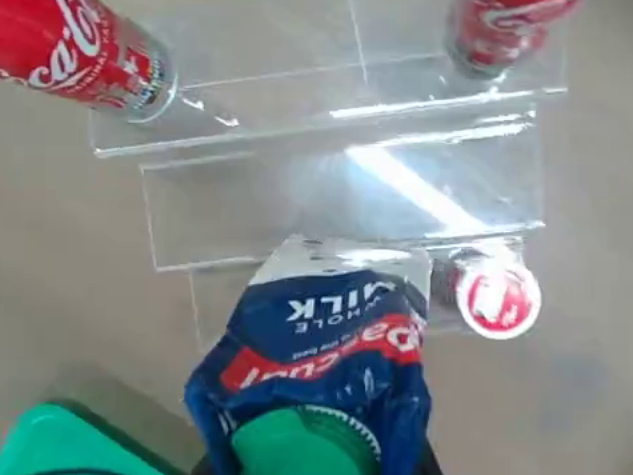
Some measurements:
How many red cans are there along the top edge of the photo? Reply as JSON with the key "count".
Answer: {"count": 2}
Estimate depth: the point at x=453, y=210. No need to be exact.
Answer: Around 0.45 metres.
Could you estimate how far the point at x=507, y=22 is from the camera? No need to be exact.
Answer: The depth is 0.20 metres.
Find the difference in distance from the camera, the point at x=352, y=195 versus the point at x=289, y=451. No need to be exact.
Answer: Close to 0.36 metres.
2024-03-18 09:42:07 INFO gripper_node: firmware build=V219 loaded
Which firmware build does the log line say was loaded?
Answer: The log line says firmware build V219 was loaded.
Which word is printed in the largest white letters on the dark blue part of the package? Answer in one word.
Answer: MILK
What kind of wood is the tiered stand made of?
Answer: It's clear plastic, not wood.
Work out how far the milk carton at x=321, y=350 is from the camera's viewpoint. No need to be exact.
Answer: The depth is 0.11 metres.
